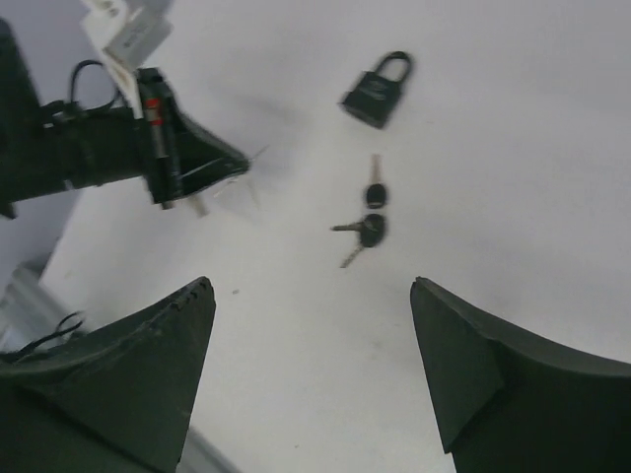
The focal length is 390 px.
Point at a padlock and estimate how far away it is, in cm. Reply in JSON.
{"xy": [371, 102], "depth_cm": 42.5}
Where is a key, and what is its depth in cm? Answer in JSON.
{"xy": [378, 191], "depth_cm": 42.1}
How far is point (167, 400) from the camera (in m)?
0.102
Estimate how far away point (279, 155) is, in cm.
49.4
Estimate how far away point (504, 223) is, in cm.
36.6
